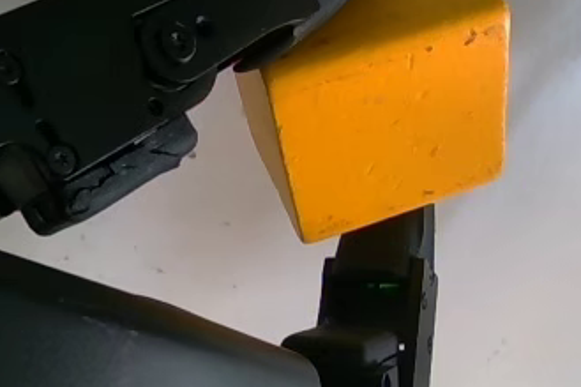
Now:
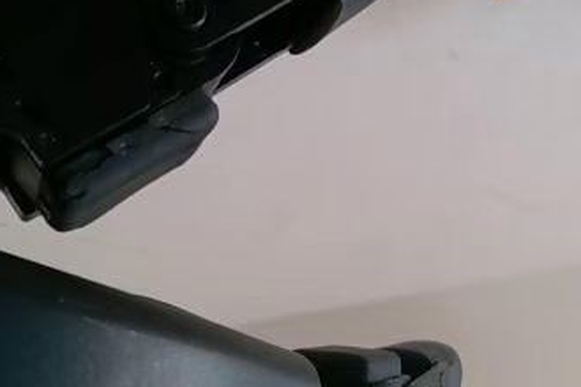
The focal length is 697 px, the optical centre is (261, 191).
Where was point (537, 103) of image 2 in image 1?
out of view
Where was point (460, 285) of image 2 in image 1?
out of view
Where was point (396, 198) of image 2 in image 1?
out of view
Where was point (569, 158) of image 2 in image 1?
out of view
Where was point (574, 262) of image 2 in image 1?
out of view
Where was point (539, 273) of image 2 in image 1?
out of view
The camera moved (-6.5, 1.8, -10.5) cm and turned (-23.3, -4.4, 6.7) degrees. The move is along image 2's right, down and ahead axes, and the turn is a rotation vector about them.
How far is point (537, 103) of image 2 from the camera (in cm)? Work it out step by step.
Same point in image 1: out of view, so can't triangulate
Depth ~ 52.4 cm
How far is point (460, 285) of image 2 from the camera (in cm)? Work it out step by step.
Same point in image 1: out of view, so can't triangulate
Depth ~ 88.3 cm
